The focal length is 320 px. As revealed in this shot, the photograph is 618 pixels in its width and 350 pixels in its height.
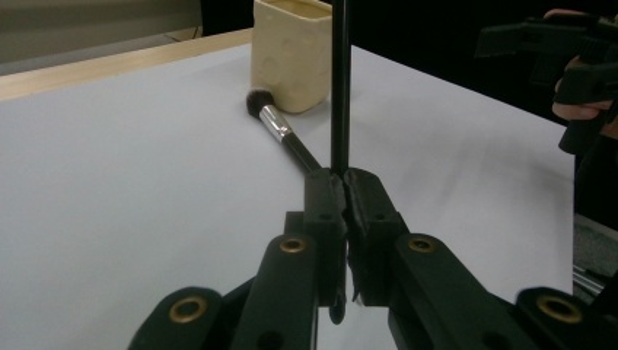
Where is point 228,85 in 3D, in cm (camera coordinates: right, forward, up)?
(-10.4, 40.3, 11.5)

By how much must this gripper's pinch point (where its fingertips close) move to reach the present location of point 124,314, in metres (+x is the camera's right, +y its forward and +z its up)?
(-0.115, 0.065, -0.071)

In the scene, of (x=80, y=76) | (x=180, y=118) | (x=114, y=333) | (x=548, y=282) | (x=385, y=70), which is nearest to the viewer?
(x=114, y=333)

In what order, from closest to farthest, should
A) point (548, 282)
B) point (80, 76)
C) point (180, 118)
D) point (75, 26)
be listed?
point (548, 282)
point (180, 118)
point (80, 76)
point (75, 26)

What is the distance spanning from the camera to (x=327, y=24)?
0.317m

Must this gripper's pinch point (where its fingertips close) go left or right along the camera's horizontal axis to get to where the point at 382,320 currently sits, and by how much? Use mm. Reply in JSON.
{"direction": "right", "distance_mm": 38}

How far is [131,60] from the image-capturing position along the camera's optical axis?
1.481ft

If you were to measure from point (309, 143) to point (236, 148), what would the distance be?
7.6cm

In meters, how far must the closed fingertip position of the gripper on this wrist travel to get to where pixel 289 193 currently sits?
0.164

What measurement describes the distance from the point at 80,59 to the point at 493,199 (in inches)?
63.77

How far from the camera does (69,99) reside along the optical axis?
32.3 centimetres

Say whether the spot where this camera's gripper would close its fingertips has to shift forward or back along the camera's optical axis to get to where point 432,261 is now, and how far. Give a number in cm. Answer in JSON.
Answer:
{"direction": "back", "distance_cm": 5.3}

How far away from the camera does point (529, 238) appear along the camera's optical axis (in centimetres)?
28.6

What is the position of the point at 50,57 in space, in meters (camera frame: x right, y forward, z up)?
(-1.028, 1.245, 0.467)

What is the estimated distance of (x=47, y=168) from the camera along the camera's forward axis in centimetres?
25.0

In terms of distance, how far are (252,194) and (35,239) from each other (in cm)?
14.6

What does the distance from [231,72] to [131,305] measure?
13.06 inches

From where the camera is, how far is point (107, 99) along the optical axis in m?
0.334

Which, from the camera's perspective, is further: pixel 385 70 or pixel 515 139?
pixel 385 70

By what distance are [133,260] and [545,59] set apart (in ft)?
1.200

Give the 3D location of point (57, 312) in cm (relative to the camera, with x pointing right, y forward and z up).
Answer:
(-13.9, 17.4, -7.6)

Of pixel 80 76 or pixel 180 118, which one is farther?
pixel 80 76

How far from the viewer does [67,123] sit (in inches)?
11.62

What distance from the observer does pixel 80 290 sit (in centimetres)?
18.4

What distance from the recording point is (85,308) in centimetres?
17.8

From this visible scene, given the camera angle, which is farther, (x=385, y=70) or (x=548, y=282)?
(x=385, y=70)

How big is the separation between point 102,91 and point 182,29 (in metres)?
1.482
